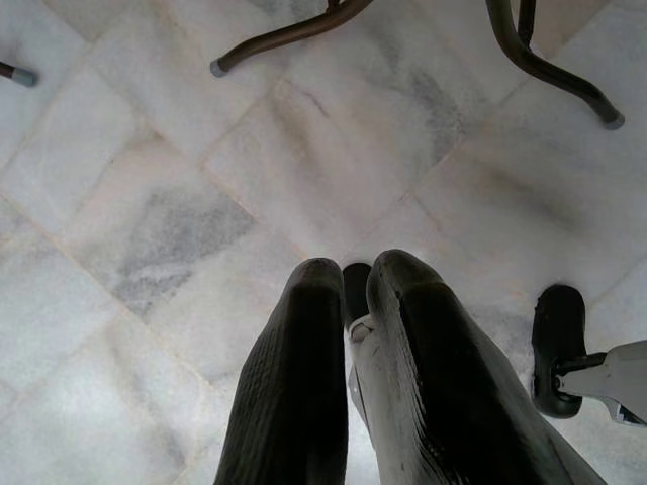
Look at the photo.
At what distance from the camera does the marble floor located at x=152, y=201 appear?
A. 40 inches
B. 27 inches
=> B.
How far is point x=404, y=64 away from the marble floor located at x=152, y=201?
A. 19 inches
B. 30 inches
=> A.
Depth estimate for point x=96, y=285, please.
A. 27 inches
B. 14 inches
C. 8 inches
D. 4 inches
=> A.
